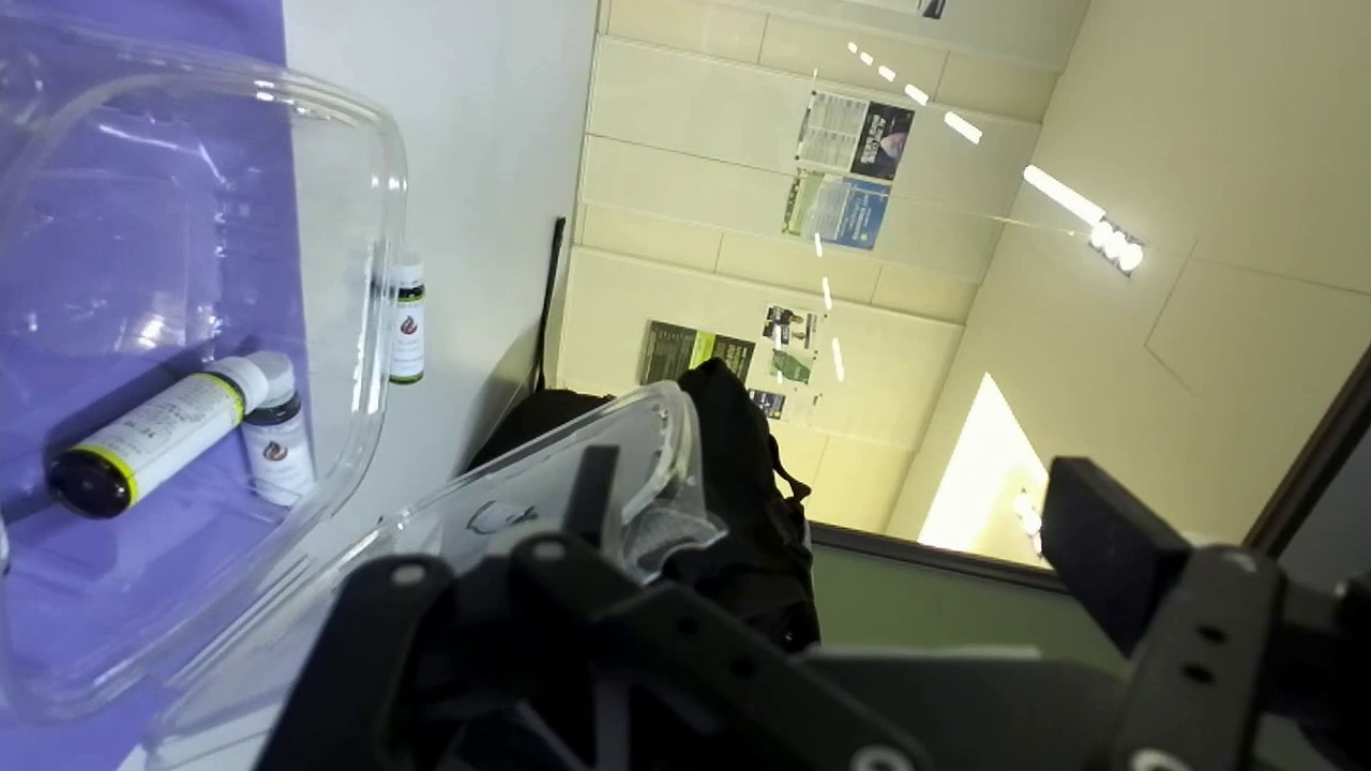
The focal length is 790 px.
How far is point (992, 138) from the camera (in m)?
4.528
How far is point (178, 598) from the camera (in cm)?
31.8
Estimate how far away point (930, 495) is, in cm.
510.7
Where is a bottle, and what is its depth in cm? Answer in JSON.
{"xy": [111, 469], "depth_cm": 23.4}
